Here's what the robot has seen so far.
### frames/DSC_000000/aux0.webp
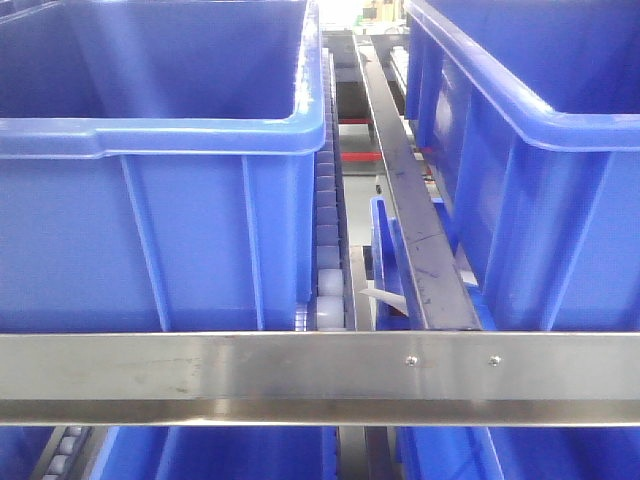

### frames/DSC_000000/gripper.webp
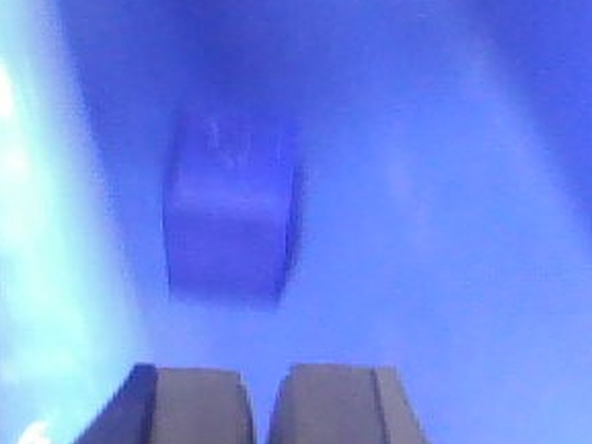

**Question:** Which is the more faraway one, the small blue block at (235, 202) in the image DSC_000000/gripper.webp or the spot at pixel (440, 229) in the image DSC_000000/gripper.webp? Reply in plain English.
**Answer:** Out of the small blue block at (235, 202) in the image DSC_000000/gripper.webp and the spot at pixel (440, 229) in the image DSC_000000/gripper.webp, the one further from the camera is the spot at pixel (440, 229) in the image DSC_000000/gripper.webp.

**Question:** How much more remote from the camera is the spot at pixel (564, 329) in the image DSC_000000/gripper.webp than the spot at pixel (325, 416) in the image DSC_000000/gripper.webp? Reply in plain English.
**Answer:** The range offset of the spot at pixel (564, 329) in the image DSC_000000/gripper.webp beyond the spot at pixel (325, 416) in the image DSC_000000/gripper.webp is 0.296 m.

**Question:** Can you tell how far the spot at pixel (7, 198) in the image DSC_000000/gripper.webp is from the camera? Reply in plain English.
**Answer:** Judging by eye, the spot at pixel (7, 198) in the image DSC_000000/gripper.webp is 0.420 m from the camera.

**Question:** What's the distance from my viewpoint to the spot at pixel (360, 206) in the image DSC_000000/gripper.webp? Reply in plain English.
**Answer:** From the lens, the spot at pixel (360, 206) in the image DSC_000000/gripper.webp is about 0.427 m away.

